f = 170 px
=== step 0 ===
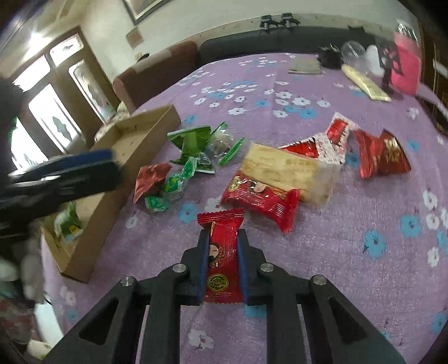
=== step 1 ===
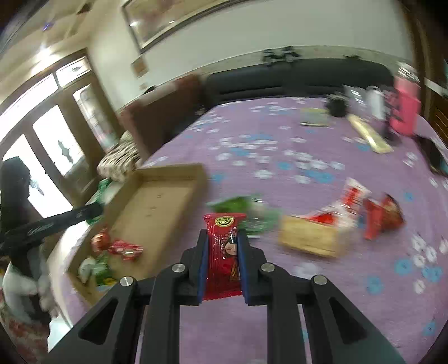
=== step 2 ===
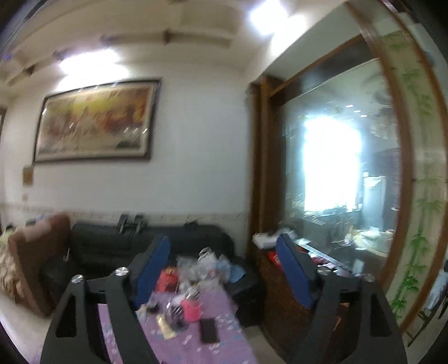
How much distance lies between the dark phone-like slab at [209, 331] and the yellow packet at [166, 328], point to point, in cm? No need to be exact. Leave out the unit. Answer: 19
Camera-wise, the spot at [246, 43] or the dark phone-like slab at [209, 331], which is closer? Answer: dark phone-like slab at [209, 331]
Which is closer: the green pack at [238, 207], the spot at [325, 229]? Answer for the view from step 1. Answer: spot at [325, 229]
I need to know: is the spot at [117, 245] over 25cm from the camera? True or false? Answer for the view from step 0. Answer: False
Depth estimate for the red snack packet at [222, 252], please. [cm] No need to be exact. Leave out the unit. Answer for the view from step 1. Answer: 11
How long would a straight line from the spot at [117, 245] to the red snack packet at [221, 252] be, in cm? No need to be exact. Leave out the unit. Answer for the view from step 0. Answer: 13
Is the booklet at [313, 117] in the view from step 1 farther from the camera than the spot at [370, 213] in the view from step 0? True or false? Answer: True
